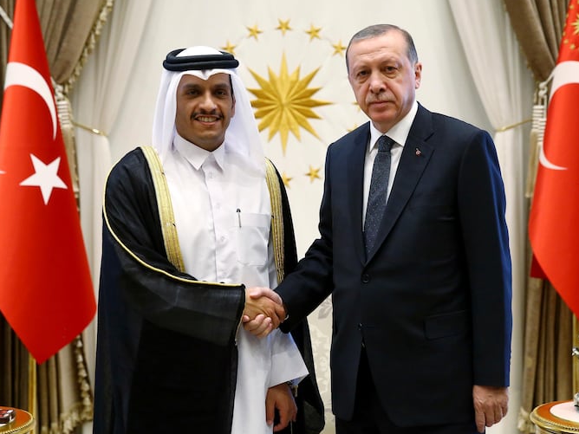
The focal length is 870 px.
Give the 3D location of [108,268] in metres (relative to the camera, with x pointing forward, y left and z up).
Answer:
(2.69, 0.56, -0.16)

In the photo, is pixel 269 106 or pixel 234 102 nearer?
pixel 234 102

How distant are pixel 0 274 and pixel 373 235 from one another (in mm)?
2249

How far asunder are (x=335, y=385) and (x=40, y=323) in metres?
2.08

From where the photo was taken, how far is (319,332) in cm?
476

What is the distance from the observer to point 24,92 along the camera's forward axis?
423 centimetres

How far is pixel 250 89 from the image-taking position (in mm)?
4960

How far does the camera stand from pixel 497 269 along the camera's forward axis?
2402 millimetres

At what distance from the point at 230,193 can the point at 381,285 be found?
24.5 inches

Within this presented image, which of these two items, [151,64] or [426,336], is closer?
[426,336]

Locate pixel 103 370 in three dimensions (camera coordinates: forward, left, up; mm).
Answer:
(2757, 588, -485)

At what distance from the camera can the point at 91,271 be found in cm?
490

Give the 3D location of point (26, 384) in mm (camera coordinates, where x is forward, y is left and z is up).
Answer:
(4756, 1435, -912)

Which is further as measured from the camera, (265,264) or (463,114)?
(463,114)

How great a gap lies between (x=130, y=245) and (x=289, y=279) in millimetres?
511

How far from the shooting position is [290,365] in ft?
9.20

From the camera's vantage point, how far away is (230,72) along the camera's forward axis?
278 centimetres

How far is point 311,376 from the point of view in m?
2.92

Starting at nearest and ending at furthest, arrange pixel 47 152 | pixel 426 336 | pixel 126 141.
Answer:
pixel 426 336 → pixel 47 152 → pixel 126 141

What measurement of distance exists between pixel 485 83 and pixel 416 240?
261cm

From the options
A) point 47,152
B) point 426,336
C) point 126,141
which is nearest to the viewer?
point 426,336

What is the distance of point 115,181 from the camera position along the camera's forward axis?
2.75 m

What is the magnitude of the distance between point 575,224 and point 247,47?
2.04 meters
